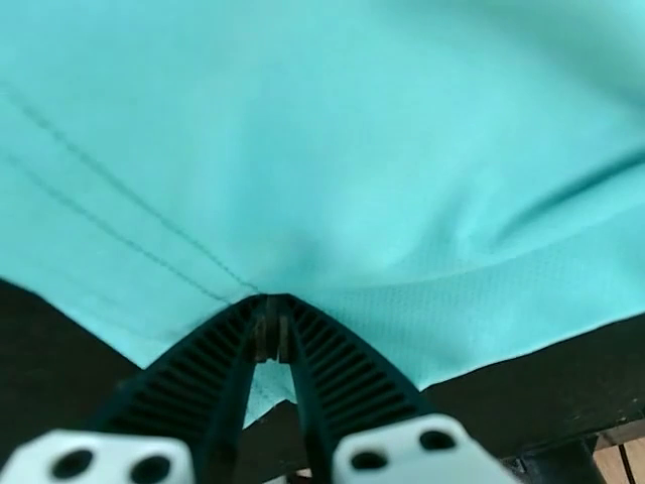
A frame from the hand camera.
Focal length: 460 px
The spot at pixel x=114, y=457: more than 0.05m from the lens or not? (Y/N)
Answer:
Y
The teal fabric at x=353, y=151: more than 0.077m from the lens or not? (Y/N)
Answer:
Y
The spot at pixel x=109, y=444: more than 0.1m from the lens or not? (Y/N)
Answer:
N
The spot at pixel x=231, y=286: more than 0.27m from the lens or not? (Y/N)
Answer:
N
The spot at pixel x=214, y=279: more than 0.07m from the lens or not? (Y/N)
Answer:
Y
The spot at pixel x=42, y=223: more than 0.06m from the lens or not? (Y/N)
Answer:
Y
